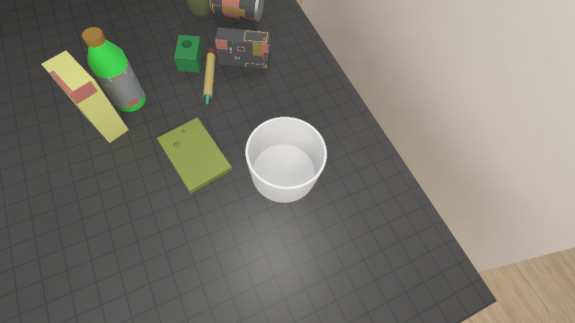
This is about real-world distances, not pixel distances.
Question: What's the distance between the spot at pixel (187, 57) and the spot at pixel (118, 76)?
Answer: 5.9 inches

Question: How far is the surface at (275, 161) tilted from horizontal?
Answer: 0°

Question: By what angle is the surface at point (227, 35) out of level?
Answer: 0°

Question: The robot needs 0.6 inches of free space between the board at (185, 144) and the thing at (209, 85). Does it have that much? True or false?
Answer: true

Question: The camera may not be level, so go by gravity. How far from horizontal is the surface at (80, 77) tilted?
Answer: 0°

